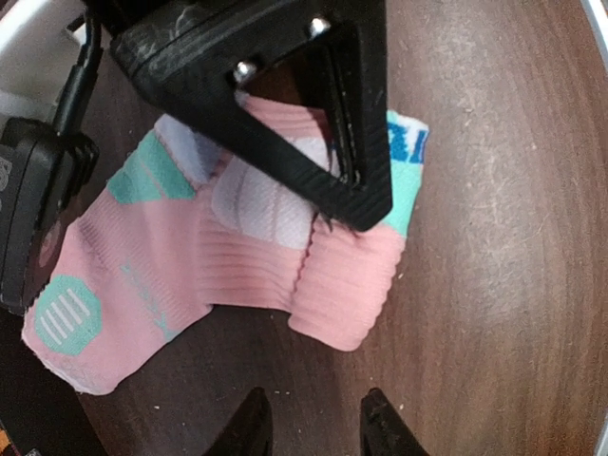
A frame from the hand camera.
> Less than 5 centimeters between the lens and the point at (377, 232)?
no
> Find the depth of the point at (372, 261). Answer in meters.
Roughly 0.106 meters from the viewpoint.
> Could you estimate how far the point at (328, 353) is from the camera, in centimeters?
Roughly 14.4 centimeters.
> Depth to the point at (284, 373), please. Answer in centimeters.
The point at (284, 373) sits about 15.1 centimeters away.
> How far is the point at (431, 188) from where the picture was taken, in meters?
Estimated at 0.124 meters.
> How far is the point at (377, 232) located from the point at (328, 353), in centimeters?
They're about 7.0 centimeters apart.
